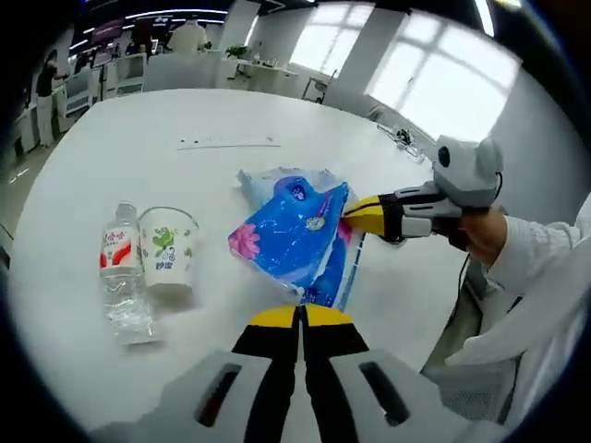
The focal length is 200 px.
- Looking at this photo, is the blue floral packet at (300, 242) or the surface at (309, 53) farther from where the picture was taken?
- The surface at (309, 53).
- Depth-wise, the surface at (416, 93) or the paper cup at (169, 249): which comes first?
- The paper cup at (169, 249).
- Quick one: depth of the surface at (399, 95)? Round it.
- 191 centimetres.
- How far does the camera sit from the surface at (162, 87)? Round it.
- 66 centimetres.
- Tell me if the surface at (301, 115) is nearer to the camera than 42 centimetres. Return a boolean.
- False
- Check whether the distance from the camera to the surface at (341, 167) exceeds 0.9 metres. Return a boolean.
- False
